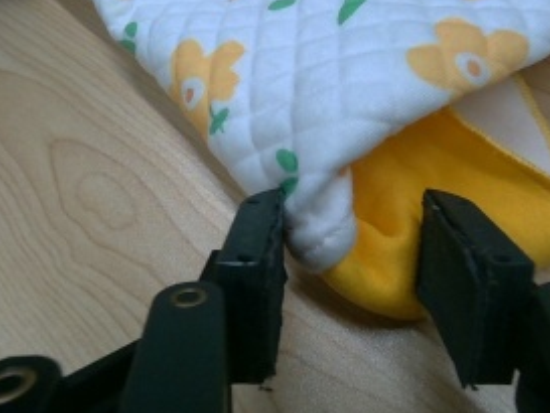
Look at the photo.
A straight line from the surface at (365, 230) to the surface at (367, 283) would be 0.4 inches long.
The picture puts the surface at (109, 129) at a depth of 5.8 inches.
The surface at (365, 230) appears at a camera distance of 3.6 inches.
Checking the surface at (325, 299) against the surface at (327, 238), the farther from the camera turns out to be the surface at (325, 299).
The range from the camera to the surface at (367, 283) is 3.4 inches.
The camera depth at the surface at (478, 407) is 3.7 inches.
The distance between the lens and the surface at (540, 397) is 2.4 inches.
